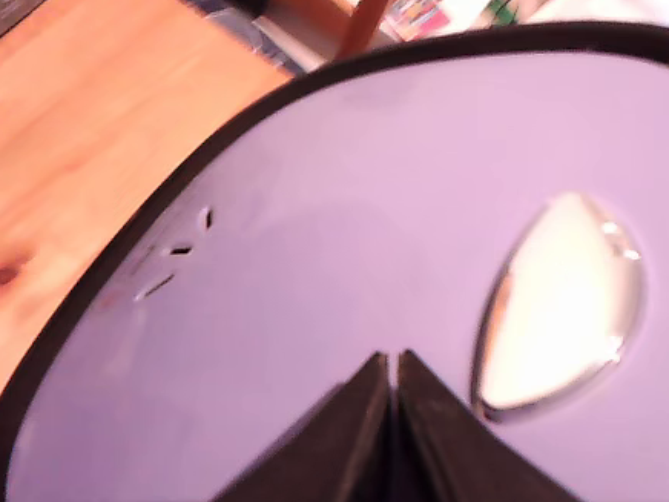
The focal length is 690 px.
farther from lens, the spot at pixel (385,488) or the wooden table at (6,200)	the wooden table at (6,200)
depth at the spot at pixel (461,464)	8.9 cm
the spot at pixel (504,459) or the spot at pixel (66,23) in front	the spot at pixel (504,459)
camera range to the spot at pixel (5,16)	50.7 cm
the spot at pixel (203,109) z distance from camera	53.5 cm
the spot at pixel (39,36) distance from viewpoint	52.4 cm
